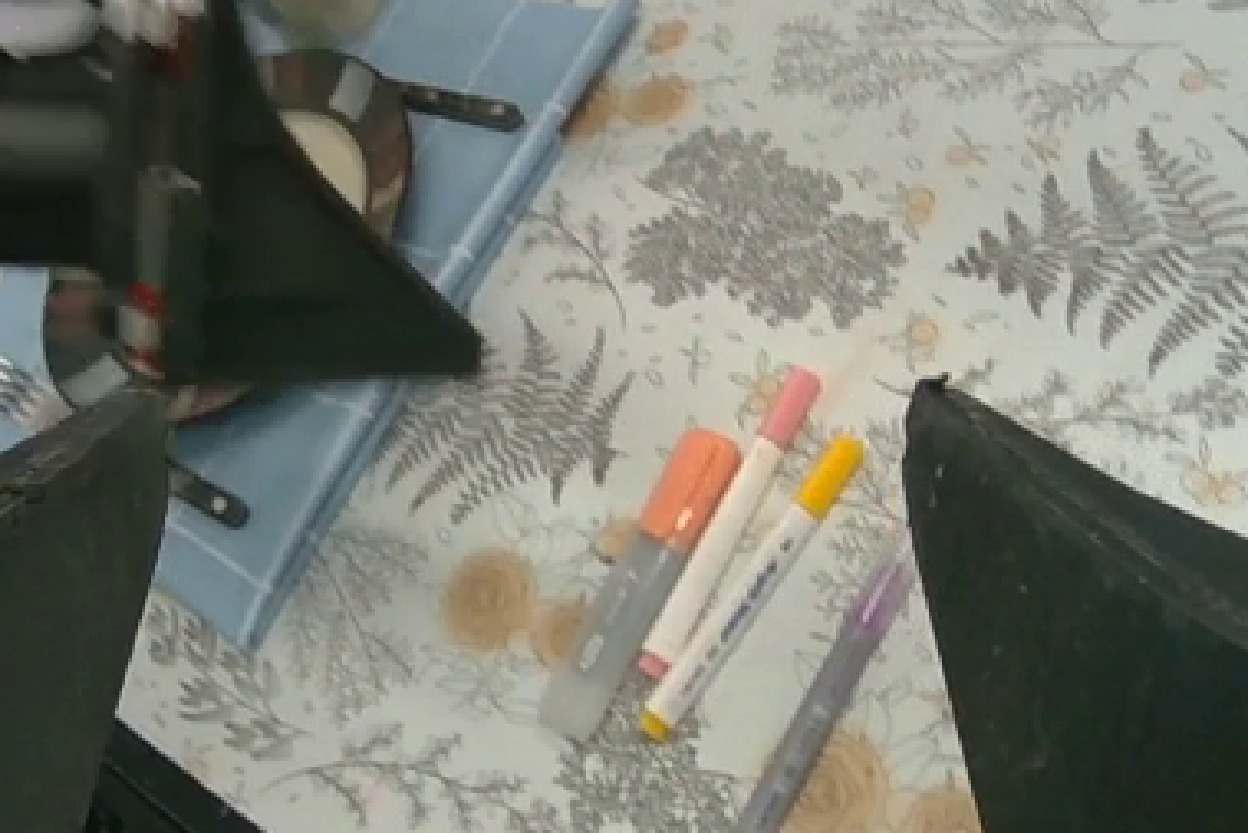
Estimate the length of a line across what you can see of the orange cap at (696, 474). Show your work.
Physical span ≈ 4.4 cm
Endpoints: (662, 539), (720, 432)
Span in the image = √((720 − 662)² + (539 − 432)²) = 122 px
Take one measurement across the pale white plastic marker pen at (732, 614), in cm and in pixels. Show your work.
Physical span ≈ 12.4 cm
Endpoints: (649, 735), (856, 438)
Span in the image = √((856 − 649)² + (735 − 438)²) = 362 px
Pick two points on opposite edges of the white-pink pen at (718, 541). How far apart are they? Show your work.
Physical span ≈ 12.2 cm
Endpoints: (649, 674), (807, 374)
Span in the image = √((807 − 649)² + (674 − 374)²) = 339 px
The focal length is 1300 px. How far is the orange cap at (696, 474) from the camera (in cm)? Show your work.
Distance = focal length × physical span / span in the image = 1300 × 4.4 / 122 = 46.9 cm
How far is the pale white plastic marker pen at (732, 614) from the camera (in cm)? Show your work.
Distance = focal length × physical span / span in the image = 1300 × 12.4 / 362 = 44.5 cm
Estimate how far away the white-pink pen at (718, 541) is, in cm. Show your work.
Distance = focal length × physical span / span in the image = 1300 × 12.2 / 339 = 46.8 cm
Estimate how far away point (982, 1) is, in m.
0.544
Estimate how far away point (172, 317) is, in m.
0.322
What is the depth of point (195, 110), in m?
0.322
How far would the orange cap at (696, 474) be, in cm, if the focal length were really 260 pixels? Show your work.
Distance = focal length × physical span / span in the image = 260 × 4.4 / 122 = 9.4 cm
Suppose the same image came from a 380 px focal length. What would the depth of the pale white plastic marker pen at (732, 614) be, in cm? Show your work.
Distance = focal length × physical span / span in the image = 380 × 12.4 / 362 = 13.0 cm
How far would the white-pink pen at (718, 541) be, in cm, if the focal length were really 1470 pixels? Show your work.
Distance = focal length × physical span / span in the image = 1470 × 12.2 / 339 = 52.9 cm
